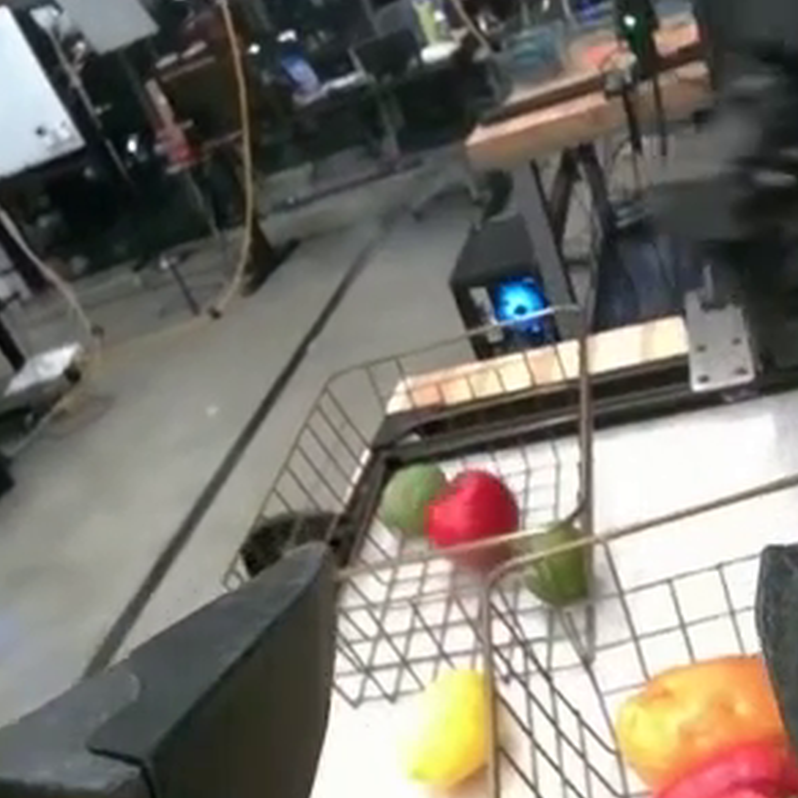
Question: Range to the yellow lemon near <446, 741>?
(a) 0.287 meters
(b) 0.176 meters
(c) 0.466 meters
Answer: c

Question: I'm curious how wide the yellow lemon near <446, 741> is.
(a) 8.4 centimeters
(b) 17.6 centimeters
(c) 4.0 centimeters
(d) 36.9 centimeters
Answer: c

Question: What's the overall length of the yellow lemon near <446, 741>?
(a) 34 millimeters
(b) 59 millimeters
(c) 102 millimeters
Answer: b

